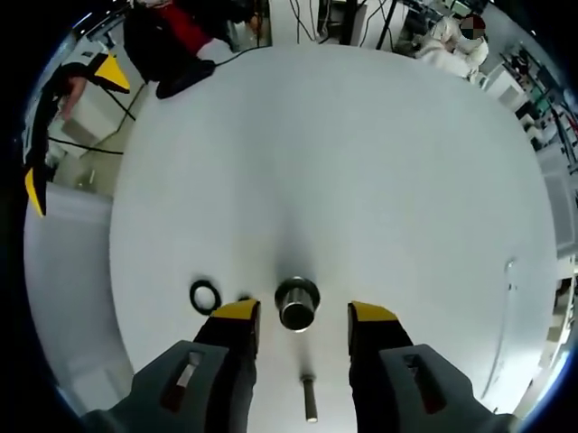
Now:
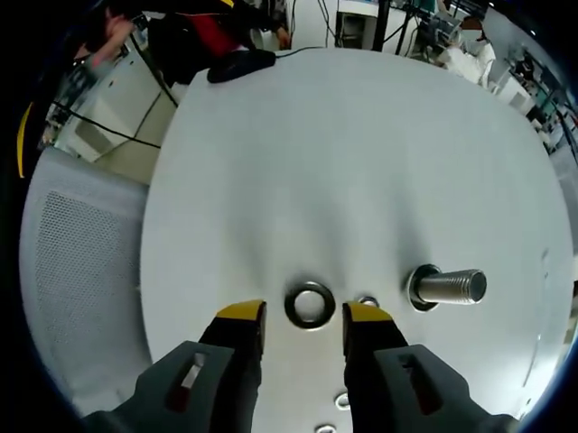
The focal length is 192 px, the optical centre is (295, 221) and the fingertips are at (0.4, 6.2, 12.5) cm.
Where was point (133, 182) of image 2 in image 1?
[98, 196]
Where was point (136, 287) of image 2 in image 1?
[109, 283]
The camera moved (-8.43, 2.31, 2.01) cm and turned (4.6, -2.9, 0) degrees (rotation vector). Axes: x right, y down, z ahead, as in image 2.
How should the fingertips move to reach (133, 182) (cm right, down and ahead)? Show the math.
In image 1: (98, 196)
Lens distortion: noticeable, but triangulation still works here
Corrected for the turn = (98, 196) rotated by (-4.6, 2.9, 0) degrees = (118, 212)
Parallax in y = 212 − 182 = 30 px
Pixels from centre = 212 − 221 = -9 px
Depth = (focal length × move down − pixels from centre × move ahead) / parallax = (192 × 2.31 − (-9) × 2.01) / 30 = (443.52 − (-18.09)) / 30 = 461.61 / 30 = 15.4 cm
Right of the camera ≈ -18.2 cm
Down from the camera ≈ -4.4 cm
From the fingertips = (right, down, depth) − fingertips = (-18.2, -4.4, 15.4) − (0.4, 6.2, 12.5) = (-18.6, -10.6, 2.9) cm
Between the fingers? no
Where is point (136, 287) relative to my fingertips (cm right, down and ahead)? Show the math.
In image 1: (109, 283)
Lens distortion: too large to triangulate
Depth ≈ 14.0 cm
Right of the camera ≈ -16.6 cm
Down from the camera ≈ 6.9 cm
From the fingertips = (right, down, depth) − fingertips = (-16.6, 6.9, 14.0) − (0.4, 6.2, 12.5) = (-17.0, 0.7, 1.5) cm
Between the fingers? no
